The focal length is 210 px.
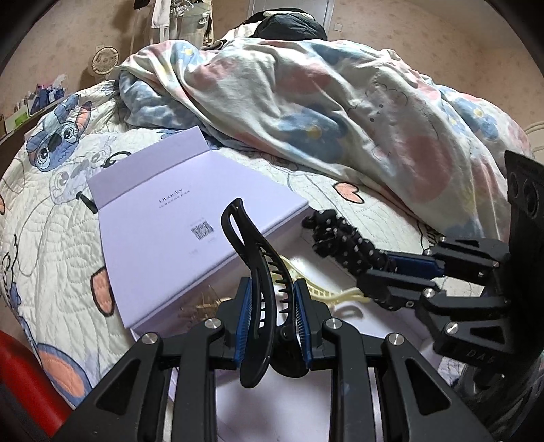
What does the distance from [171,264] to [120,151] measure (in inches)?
13.07

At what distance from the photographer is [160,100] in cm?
40.0

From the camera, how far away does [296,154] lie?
362 mm

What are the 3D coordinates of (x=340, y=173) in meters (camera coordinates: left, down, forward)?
(-0.129, -0.105, 0.361)

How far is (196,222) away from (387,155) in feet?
1.088

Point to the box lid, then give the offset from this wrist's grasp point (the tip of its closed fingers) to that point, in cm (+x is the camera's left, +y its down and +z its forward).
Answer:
(177,235), offset (9.5, -3.0, 6.7)

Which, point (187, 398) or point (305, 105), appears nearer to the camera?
point (187, 398)

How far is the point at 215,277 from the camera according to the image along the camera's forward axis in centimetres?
17.6

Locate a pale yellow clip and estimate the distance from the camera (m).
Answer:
[326,292], 0.195 m

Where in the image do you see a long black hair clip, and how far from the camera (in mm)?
(258, 272), 118 mm

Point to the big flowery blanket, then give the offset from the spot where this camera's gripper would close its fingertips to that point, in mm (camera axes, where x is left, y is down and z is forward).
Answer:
(340, 112), offset (-130, -255, 202)

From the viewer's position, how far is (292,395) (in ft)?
0.493

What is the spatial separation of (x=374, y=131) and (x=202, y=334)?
0.395 metres

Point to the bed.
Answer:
[61,245]

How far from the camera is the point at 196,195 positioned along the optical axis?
244 mm

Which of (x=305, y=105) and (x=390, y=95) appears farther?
(x=305, y=105)

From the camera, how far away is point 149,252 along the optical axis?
18.2cm

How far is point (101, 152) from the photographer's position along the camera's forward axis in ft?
1.051

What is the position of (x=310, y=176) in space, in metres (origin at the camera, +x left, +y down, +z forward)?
(-0.069, -0.094, 0.356)

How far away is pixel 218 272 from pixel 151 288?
0.062 metres

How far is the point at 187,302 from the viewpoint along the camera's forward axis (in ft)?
0.530

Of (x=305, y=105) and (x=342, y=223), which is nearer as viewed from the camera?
(x=342, y=223)
